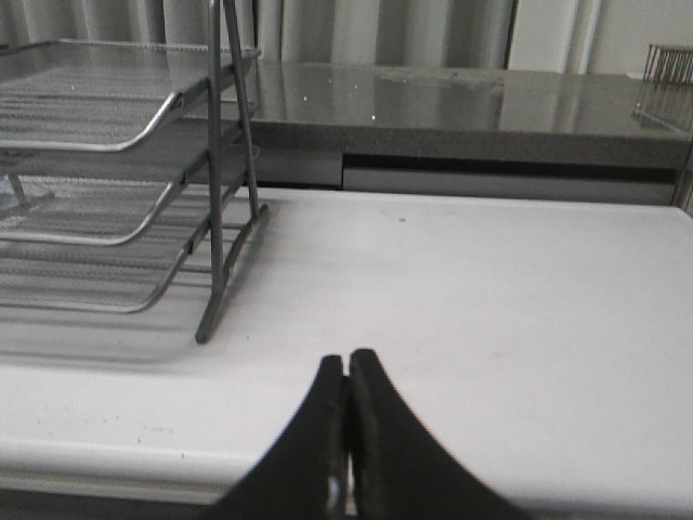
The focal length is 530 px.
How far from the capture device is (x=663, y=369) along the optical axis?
40.7 cm

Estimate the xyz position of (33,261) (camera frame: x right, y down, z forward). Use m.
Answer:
(-0.311, 0.013, 0.524)

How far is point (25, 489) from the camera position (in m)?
0.342

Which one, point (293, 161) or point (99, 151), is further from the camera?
point (293, 161)

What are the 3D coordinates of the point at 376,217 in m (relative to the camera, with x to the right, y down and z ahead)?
(0.033, -0.040, 0.671)

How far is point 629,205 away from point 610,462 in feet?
1.564

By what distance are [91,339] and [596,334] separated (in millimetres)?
415

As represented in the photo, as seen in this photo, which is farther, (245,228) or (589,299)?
(245,228)

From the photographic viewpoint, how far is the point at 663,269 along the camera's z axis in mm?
554

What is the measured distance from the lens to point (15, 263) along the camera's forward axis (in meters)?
0.522

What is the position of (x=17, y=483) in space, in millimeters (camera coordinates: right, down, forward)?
(-213, 150, 341)

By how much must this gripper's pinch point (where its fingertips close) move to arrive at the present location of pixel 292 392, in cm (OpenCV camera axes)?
(-4.2, 7.1, 26.3)

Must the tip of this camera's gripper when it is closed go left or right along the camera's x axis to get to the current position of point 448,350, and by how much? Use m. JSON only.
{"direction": "right", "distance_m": 0.078}

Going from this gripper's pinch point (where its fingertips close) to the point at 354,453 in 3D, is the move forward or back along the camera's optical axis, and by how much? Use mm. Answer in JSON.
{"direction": "back", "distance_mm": 26}

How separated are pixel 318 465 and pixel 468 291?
0.453 metres

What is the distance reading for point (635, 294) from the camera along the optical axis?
1.666 ft

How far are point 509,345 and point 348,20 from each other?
0.958 m

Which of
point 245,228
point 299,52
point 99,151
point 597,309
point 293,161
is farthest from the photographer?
point 299,52

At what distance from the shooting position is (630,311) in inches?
18.89

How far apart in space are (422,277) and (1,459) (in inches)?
14.49

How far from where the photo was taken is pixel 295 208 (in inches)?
27.27

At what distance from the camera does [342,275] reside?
1.759 feet

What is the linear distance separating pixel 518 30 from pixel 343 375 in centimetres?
120.5

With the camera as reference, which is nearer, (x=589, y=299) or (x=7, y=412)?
(x=7, y=412)

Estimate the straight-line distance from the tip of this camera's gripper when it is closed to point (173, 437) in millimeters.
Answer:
269

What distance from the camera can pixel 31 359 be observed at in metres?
0.409

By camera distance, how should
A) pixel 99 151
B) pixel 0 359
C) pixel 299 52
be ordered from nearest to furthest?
pixel 99 151 → pixel 0 359 → pixel 299 52
